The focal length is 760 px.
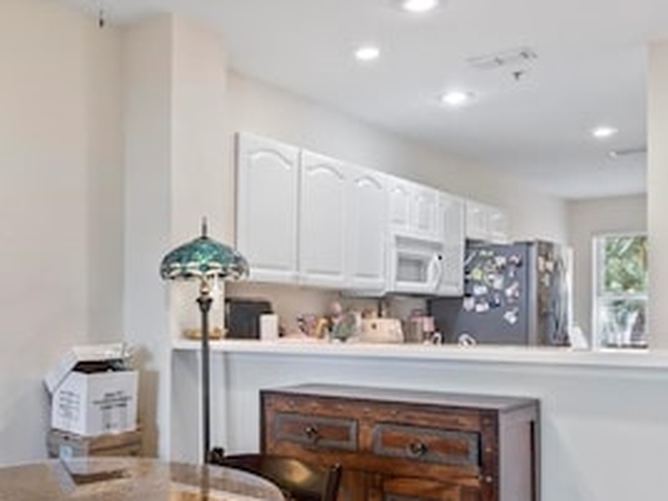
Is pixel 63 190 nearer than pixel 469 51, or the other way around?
pixel 63 190

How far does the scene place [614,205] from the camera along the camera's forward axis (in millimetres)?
9412

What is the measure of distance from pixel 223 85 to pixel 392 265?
6.53 ft

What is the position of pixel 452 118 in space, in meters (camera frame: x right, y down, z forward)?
(0.77, -0.90, 5.62)

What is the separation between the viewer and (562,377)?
107 inches

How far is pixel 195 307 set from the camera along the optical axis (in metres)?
3.57

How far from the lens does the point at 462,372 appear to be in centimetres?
290

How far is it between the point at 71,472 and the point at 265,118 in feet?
9.54

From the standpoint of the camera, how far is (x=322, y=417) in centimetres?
271

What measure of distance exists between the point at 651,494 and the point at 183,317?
195cm

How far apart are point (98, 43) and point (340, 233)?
1930 millimetres

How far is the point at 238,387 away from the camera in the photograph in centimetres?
344

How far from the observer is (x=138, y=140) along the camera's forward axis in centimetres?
353

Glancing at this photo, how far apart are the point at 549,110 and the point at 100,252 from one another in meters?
3.36

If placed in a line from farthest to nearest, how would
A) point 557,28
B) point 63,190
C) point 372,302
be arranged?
point 372,302 > point 557,28 > point 63,190

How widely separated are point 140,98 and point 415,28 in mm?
1356

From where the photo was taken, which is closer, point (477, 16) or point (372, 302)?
point (477, 16)

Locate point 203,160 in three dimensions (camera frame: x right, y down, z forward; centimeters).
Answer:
(-64, -43, 362)

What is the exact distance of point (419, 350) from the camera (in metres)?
2.93

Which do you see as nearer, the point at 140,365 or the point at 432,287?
the point at 140,365

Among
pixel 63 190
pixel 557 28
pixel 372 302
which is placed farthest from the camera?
pixel 372 302

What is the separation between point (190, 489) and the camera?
192 centimetres

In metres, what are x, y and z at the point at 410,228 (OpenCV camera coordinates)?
(0.49, -0.15, 5.58)
